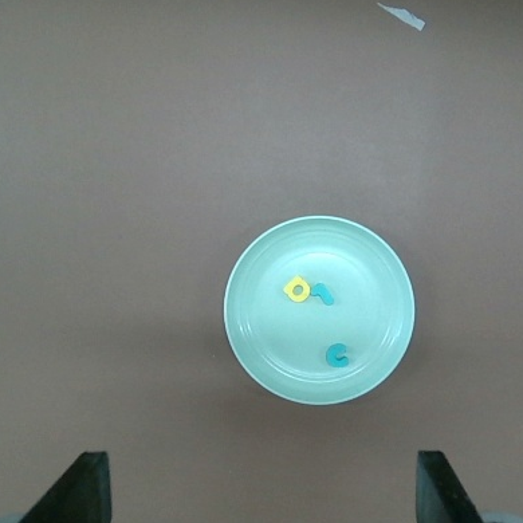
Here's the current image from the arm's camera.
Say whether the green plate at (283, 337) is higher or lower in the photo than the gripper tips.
higher
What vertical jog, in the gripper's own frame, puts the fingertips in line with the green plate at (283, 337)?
0.049 meters down
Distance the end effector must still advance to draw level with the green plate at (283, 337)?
0.393 meters
